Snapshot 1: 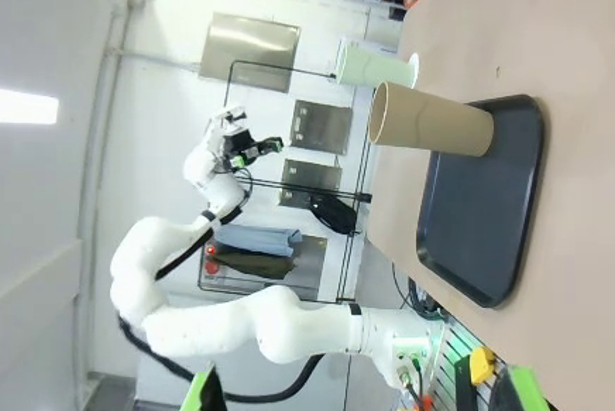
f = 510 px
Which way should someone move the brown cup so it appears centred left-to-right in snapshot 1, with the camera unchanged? Left
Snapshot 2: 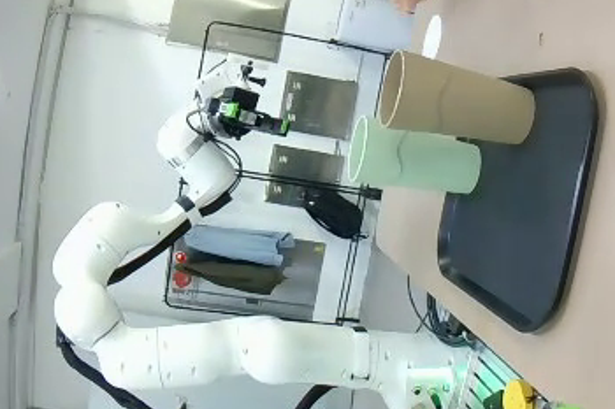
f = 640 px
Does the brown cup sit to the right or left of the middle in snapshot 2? Right
